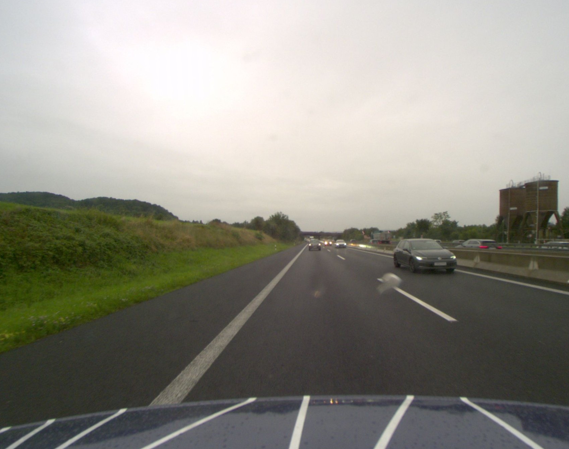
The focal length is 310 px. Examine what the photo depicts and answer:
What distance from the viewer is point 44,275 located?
35.0 ft

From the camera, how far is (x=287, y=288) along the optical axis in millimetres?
10541

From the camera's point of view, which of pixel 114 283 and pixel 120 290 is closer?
pixel 120 290

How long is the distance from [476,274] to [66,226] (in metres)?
18.0

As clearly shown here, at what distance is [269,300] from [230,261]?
16.0 m

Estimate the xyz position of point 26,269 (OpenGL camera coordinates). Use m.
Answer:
(-8.02, -1.44, -10.22)

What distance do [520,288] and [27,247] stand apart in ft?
51.5

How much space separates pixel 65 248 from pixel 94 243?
191 cm

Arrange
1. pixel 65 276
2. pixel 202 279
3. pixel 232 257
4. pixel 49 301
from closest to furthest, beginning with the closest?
pixel 49 301, pixel 65 276, pixel 202 279, pixel 232 257

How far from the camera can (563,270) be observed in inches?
333

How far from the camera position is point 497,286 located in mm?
9152

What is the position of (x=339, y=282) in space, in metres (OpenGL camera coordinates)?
(2.15, -2.22, -11.48)

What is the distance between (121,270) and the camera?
44.9 ft

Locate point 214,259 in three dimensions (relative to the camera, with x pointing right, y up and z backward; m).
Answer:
(-5.07, -2.68, -23.11)

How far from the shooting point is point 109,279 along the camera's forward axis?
12.4 m

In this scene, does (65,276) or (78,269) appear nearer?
(65,276)

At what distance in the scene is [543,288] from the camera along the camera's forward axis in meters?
8.41

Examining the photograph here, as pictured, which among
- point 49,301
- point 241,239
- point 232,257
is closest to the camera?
point 49,301

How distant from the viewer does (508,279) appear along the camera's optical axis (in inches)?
411

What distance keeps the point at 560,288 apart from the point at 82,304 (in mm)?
12927

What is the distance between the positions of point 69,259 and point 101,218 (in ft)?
19.2

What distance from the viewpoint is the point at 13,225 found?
12.3m
